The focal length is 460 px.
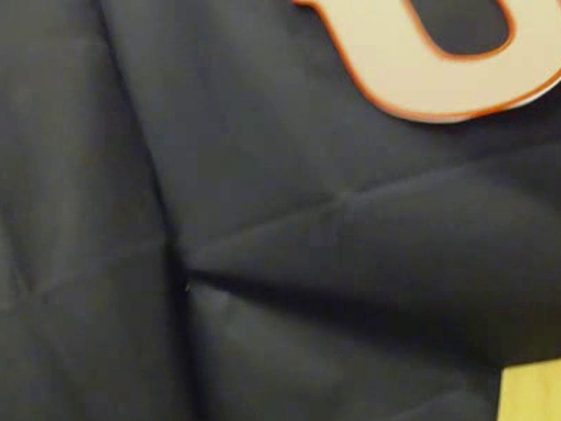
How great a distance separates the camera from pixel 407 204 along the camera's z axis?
574 millimetres

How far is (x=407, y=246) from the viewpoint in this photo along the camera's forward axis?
1.916 ft

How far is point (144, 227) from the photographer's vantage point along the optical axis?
647 mm

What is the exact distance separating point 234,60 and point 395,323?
506mm

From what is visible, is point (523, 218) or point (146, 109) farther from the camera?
point (146, 109)

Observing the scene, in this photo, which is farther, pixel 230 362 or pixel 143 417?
pixel 230 362

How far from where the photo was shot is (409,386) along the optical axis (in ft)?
1.97

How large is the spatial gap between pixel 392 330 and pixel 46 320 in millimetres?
480

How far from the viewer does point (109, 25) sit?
2.344 feet

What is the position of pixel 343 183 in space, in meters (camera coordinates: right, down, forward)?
(0.085, -0.043, 0.609)

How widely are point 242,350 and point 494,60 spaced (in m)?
0.59

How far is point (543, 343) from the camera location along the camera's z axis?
21.23 inches

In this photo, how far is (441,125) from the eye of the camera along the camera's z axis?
537 mm

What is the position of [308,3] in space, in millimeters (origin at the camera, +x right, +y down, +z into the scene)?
(34, -348, 591)

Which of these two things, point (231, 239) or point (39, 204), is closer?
point (39, 204)

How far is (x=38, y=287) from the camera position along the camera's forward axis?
1.579 ft

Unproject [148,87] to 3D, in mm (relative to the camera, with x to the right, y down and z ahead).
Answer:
(-215, -241, 703)

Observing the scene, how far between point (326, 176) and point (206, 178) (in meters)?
0.19

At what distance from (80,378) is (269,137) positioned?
0.44 m

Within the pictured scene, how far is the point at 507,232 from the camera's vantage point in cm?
52.7

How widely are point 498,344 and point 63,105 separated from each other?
0.76 m
